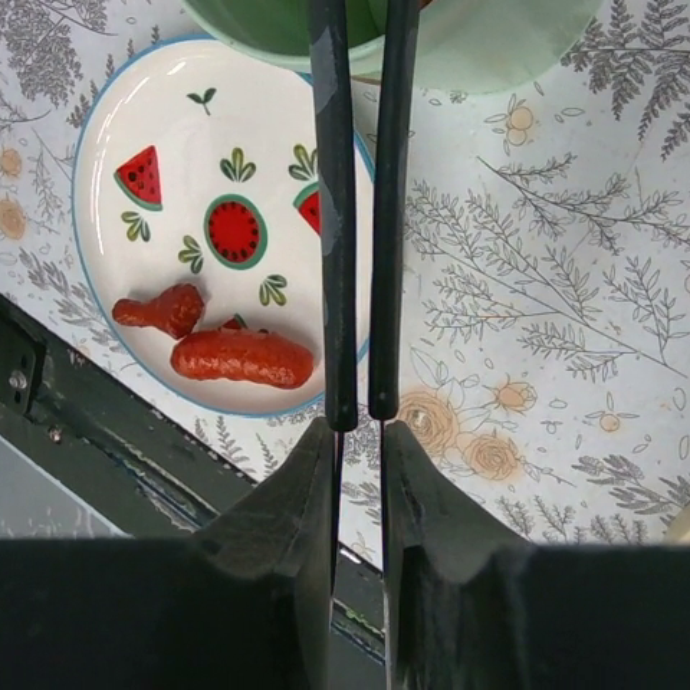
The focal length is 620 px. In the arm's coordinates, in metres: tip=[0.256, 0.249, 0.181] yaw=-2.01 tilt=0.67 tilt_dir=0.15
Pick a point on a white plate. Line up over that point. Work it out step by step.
White plate: at (196, 101)
Spot straight below the gripper: (512, 281)
Error right in the image ≈ -0.171 m
Error up in the image ≈ 0.086 m
Image right, in the arm's axes = (cos(yaw), sin(yaw)) = (cos(-2.01), sin(-2.01)) = (-0.425, -0.905)
Image up, in the arm's axes = (-sin(yaw), cos(yaw)) = (0.905, -0.425)
Move = error right * image right + error up * image up = -0.171 * (-0.425, -0.905) + 0.086 * (0.905, -0.425) = (0.151, 0.118) m
Target = tip + move = (0.256, 0.249) + (0.151, 0.118) = (0.407, 0.367) m
Length of the move = sqrt(0.151^2 + 0.118^2) = 0.192 m
Lined up to begin with (within 0.02 m)? 0.192 >= 0.02, so no
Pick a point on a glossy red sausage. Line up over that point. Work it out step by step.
Glossy red sausage: at (235, 352)
Spot straight below the gripper: (512, 281)
Error right in the image ≈ -0.142 m
Error up in the image ≈ -0.044 m
Image right, in the arm's axes = (cos(yaw), sin(yaw)) = (cos(-2.01), sin(-2.01)) = (-0.425, -0.905)
Image up, in the arm's axes = (-sin(yaw), cos(yaw)) = (0.905, -0.425)
Move = error right * image right + error up * image up = -0.142 * (-0.425, -0.905) + (-0.044) * (0.905, -0.425) = (0.021, 0.147) m
Target = tip + move = (0.256, 0.249) + (0.021, 0.147) = (0.277, 0.396) m
Length of the move = sqrt(0.021^2 + 0.147^2) = 0.148 m
Lined up to begin with (within 0.02 m)? 0.148 >= 0.02, so no
